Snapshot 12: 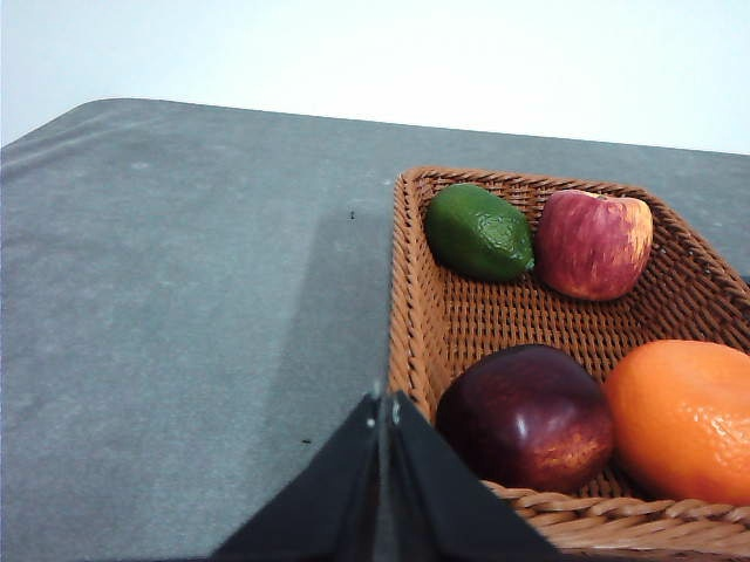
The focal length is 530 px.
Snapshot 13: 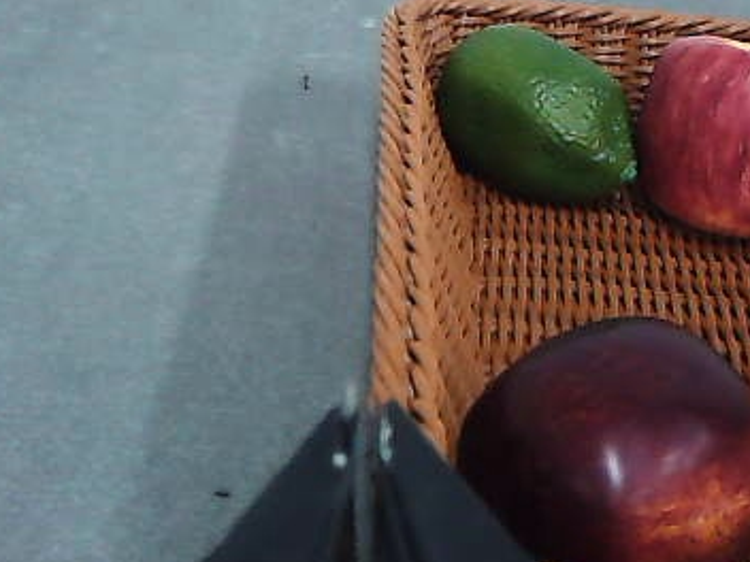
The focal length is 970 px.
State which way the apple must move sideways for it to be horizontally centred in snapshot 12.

left

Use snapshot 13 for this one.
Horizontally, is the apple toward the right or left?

right

